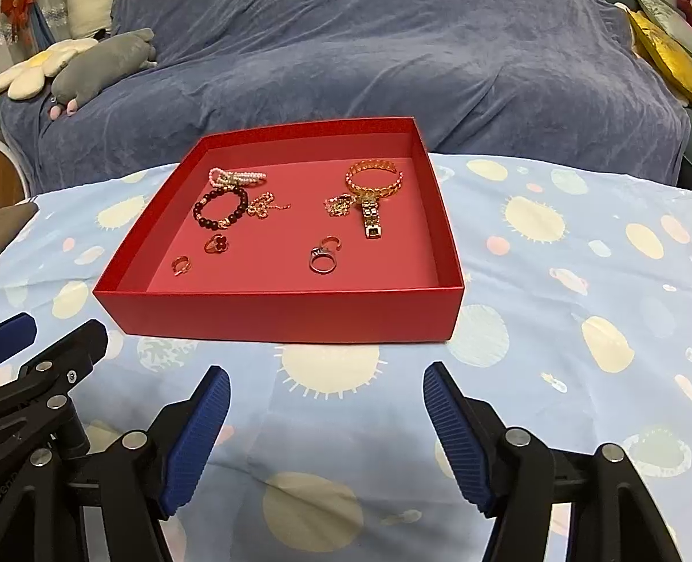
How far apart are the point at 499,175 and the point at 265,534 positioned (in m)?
0.385

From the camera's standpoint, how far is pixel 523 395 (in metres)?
0.188

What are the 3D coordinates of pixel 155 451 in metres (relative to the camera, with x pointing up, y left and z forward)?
(-0.040, 0.044, 0.067)

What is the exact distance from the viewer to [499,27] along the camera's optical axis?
0.831 meters

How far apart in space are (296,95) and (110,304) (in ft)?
2.231

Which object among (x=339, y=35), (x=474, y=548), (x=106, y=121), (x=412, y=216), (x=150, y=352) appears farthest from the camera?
(x=339, y=35)

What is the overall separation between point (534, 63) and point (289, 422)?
0.985 m

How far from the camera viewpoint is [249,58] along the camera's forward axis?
0.838m

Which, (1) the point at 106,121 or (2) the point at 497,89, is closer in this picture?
(2) the point at 497,89

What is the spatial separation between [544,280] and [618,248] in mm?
114

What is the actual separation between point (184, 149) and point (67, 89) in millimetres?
573

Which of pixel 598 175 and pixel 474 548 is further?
pixel 598 175

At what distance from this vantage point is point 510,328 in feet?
0.725

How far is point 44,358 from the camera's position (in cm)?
9.2

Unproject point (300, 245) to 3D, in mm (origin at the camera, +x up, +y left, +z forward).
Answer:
(30, 38, 289)

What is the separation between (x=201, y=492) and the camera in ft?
0.516

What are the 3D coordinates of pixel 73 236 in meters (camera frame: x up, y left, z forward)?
(0.052, 0.323, 0.326)

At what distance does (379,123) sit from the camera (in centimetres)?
34.6

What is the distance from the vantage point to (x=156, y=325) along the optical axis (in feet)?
0.722

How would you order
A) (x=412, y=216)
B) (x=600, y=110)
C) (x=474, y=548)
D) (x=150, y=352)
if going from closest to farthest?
(x=474, y=548)
(x=150, y=352)
(x=412, y=216)
(x=600, y=110)

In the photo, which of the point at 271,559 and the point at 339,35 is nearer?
the point at 271,559

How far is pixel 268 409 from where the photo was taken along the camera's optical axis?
19.4cm

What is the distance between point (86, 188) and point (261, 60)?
611mm
